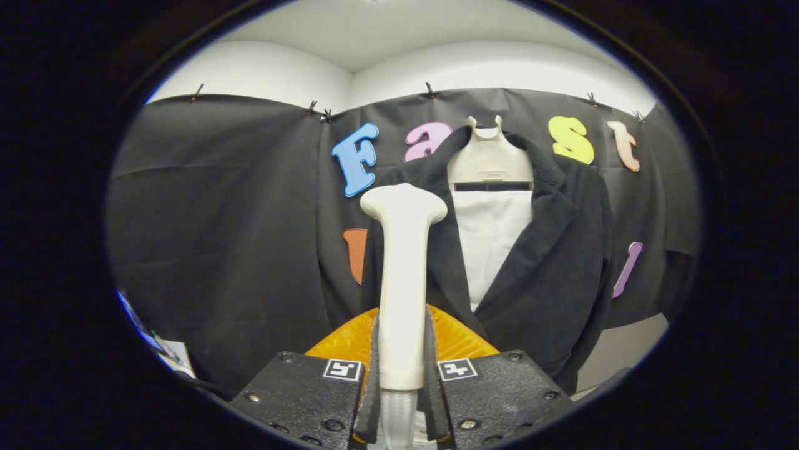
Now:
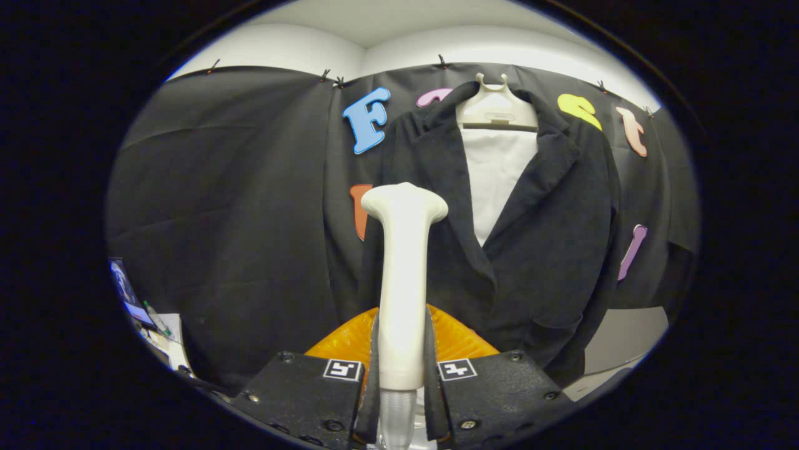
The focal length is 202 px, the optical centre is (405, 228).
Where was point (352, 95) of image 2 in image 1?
[340, 131]
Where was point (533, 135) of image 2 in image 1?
[527, 195]
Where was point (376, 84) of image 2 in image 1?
[364, 118]
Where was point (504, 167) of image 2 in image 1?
[496, 236]
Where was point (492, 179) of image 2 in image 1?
[484, 249]
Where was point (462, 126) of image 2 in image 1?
[454, 187]
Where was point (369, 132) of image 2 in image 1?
[359, 173]
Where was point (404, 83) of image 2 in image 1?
[391, 116]
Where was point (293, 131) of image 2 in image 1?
[282, 172]
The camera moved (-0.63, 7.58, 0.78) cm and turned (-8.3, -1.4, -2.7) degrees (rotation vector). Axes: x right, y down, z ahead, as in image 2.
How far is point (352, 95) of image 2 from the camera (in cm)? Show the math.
In image 1: (340, 131)
Lens distortion: too large to triangulate
Depth ≈ 76.8 cm
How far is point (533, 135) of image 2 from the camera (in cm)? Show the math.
In image 1: (527, 195)
Lens distortion: too large to triangulate
Depth ≈ 20.8 cm
